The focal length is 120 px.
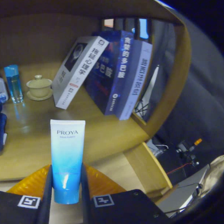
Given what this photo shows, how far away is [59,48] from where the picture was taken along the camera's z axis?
1.087 ft

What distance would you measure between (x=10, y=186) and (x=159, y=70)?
126.0 cm

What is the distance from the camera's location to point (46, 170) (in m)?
0.10

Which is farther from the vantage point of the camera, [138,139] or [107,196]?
[138,139]

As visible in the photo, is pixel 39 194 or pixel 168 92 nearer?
pixel 39 194

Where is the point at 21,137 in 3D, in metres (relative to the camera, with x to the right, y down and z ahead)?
(-0.190, 0.061, 0.196)

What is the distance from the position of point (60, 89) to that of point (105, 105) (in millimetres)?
132

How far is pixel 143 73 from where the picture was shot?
26.9 centimetres

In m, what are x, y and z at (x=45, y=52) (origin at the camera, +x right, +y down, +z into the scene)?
(-0.198, -0.240, 0.310)

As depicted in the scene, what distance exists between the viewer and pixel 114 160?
1.128 feet

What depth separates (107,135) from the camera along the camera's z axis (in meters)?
0.28

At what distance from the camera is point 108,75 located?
0.29 meters

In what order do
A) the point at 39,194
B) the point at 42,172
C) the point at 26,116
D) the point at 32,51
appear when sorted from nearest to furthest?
the point at 39,194, the point at 42,172, the point at 26,116, the point at 32,51

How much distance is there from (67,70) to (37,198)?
13.11 inches

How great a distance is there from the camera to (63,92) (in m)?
0.28

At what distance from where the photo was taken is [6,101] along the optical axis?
27.1cm

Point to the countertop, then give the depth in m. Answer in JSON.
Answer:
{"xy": [36, 145], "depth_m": 0.194}

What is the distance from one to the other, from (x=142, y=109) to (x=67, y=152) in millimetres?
1282
